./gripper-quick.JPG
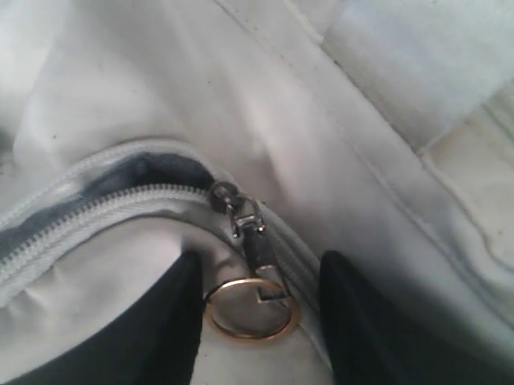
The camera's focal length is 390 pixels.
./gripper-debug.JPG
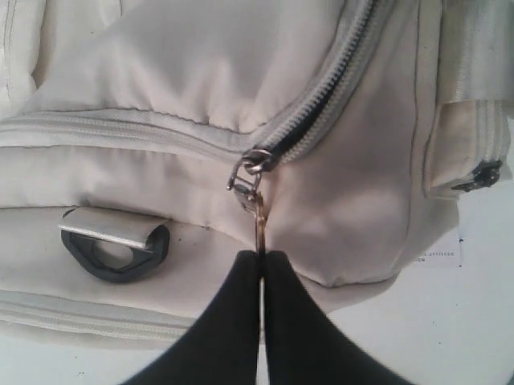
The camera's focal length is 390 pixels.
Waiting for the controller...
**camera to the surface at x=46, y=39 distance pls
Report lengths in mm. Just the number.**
311

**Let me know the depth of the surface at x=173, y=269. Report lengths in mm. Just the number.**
166

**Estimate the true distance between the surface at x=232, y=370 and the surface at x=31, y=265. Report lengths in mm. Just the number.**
153

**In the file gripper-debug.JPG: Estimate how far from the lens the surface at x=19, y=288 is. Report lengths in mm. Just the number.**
182

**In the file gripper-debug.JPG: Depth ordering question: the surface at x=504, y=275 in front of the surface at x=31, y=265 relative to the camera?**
No.

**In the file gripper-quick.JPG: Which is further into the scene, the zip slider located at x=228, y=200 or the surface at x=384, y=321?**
zip slider located at x=228, y=200

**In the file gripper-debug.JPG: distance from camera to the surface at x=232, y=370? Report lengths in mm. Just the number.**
62

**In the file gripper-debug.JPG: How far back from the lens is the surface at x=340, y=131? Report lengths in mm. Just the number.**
164

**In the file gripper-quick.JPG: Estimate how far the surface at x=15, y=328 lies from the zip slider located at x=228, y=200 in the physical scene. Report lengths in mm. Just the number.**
71

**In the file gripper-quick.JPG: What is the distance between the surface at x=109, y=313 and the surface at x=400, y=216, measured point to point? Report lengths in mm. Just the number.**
85

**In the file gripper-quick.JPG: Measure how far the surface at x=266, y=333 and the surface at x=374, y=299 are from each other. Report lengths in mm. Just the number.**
38

